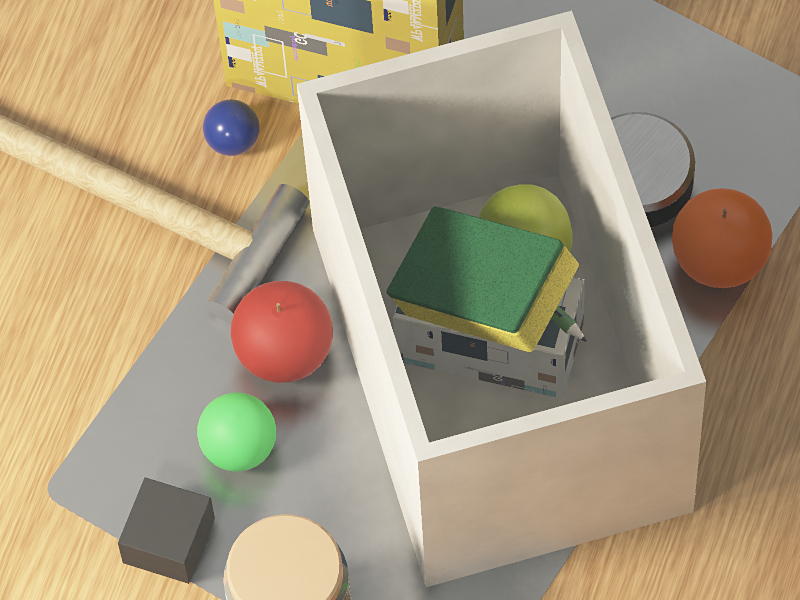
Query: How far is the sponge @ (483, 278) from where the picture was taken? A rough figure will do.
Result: 2.6 metres.
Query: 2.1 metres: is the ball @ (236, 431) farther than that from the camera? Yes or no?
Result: Yes.
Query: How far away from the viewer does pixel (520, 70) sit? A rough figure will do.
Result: 2.7 metres.
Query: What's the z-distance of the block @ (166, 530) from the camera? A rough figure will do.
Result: 2.7 metres.
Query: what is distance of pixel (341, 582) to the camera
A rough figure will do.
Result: 2.6 metres.
